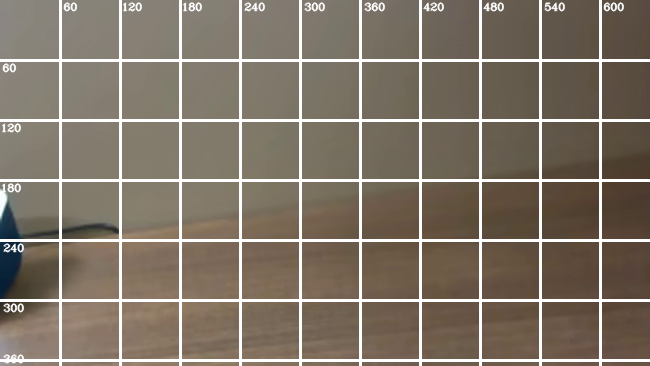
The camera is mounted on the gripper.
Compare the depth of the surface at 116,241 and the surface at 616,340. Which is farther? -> The surface at 116,241 is deeper.
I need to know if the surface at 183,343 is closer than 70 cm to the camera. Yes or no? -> yes
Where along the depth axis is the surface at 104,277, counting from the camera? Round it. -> I'd estimate 52 cm.
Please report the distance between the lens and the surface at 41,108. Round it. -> Looks like 55 cm.
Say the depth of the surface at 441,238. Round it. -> 54 cm.
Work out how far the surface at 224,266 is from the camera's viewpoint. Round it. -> It's about 52 cm away.
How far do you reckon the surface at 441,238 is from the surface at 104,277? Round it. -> They're about 31 cm apart.
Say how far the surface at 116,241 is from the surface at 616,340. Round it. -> I get 45 cm.
